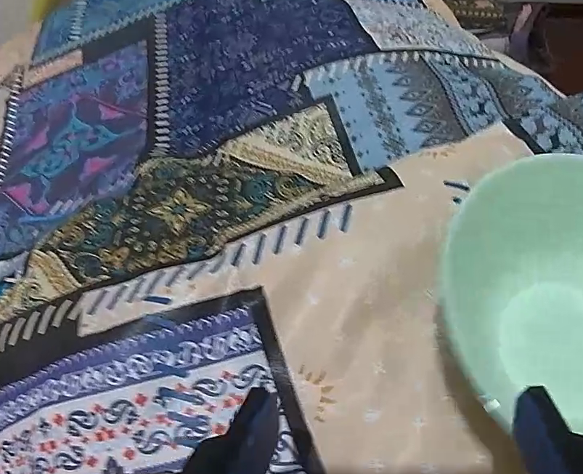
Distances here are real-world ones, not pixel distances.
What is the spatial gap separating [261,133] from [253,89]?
5.1cm

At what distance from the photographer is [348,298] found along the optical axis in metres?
0.18

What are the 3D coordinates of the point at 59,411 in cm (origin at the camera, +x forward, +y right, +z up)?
(16.4, -10.5, -6.9)

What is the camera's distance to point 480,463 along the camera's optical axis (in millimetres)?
137

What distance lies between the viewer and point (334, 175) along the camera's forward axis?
31.2cm

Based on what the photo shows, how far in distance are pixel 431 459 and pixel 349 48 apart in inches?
12.76

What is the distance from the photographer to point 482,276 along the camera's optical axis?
165mm

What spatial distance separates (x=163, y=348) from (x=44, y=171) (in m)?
0.31

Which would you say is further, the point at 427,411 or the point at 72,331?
the point at 72,331

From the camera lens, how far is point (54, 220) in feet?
1.09

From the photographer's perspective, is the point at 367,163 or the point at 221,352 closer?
the point at 221,352

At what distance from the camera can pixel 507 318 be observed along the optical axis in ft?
0.57

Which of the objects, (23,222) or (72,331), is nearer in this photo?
(72,331)

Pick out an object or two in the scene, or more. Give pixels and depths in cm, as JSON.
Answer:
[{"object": "pale green bowl", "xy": [551, 321], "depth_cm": 17.1}]

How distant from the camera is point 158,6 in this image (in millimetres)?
485

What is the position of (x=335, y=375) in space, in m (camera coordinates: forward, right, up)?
(0.166, 0.016, -0.053)

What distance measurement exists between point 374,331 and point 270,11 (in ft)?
1.20

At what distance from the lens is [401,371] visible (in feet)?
0.54
